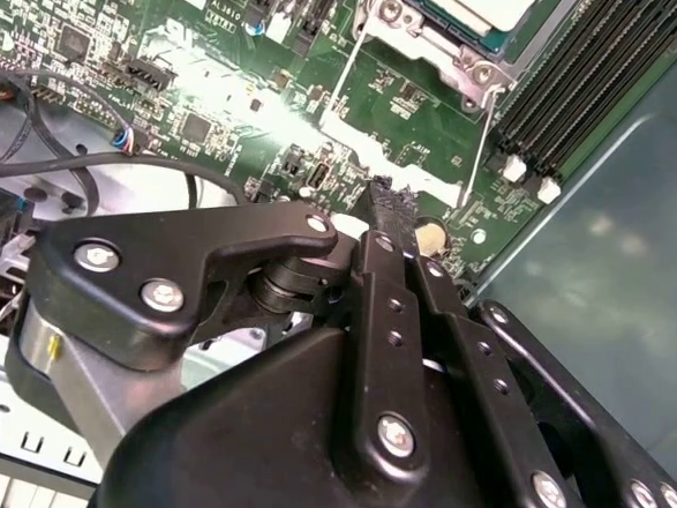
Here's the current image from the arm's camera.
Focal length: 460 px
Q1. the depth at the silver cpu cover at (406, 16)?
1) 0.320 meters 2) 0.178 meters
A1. 2

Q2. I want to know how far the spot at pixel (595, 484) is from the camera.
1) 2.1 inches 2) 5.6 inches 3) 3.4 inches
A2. 3

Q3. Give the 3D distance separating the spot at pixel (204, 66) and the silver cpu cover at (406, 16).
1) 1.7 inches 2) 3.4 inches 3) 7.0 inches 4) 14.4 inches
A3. 2

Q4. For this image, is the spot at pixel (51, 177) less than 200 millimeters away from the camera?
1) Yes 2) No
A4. 2

